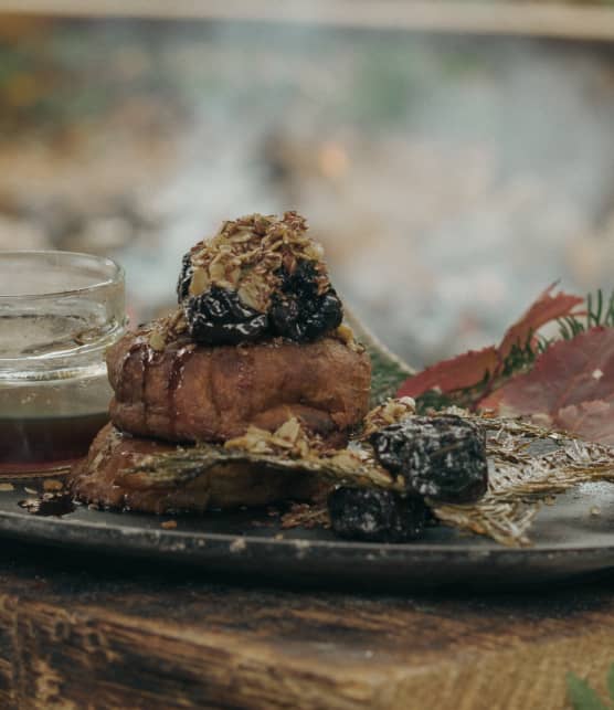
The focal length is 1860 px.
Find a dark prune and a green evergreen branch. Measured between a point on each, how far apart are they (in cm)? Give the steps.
Dark prune: at (435, 456), depth ≈ 47.4 cm
Green evergreen branch: at (525, 356), depth ≈ 64.2 cm
Gap in the image plane ≈ 5.0 cm
Depth gap = 64.2 - 47.4 = 16.8 cm
Straight-line distance = √(gap in the image plane² + depth gap²) = √(5.0² + 16.8²) = 17.5 cm
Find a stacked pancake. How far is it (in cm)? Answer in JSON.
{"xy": [231, 371], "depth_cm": 49.9}
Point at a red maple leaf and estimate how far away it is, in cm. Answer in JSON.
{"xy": [493, 355], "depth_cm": 63.2}
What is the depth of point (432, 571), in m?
0.463
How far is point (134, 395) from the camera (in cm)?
50.9
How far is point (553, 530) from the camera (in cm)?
48.9
